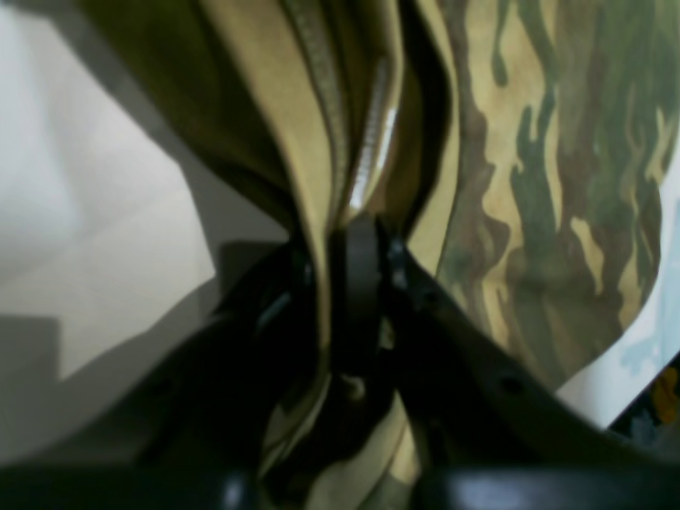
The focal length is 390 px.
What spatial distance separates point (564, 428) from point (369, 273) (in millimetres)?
52

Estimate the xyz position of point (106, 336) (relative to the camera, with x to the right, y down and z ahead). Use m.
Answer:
(-0.058, 0.020, 0.095)

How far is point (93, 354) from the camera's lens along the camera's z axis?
0.309 ft

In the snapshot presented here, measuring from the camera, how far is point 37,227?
0.086m

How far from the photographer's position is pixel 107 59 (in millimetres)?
88

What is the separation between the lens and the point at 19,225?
0.084 m

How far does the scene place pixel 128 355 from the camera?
0.321 feet

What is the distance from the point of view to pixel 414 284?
8.9cm

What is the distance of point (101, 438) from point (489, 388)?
5.7 centimetres

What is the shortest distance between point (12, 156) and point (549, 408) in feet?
0.373

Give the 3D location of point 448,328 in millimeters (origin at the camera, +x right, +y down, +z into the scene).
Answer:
(21, 14, 75)

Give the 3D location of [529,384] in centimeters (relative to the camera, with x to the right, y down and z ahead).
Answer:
(3.1, 2.1, 6.2)

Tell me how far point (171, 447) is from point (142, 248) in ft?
0.194

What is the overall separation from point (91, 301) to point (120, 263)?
0.011 metres

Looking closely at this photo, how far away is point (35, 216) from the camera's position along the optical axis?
85 millimetres

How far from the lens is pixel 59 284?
89 mm

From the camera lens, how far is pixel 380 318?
0.097 metres
